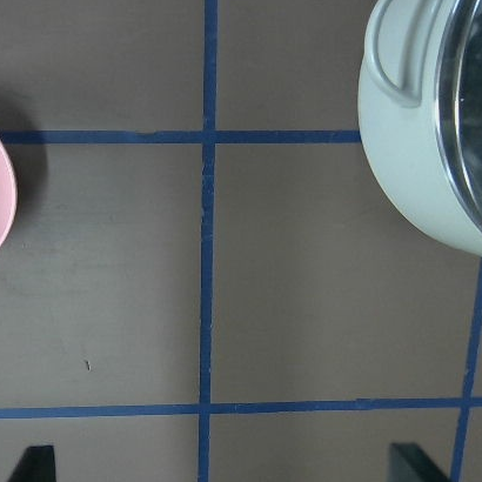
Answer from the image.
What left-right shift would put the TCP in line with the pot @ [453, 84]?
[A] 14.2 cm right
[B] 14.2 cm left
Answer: A
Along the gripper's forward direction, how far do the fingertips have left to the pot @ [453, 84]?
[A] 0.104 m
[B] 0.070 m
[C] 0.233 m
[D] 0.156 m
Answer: D
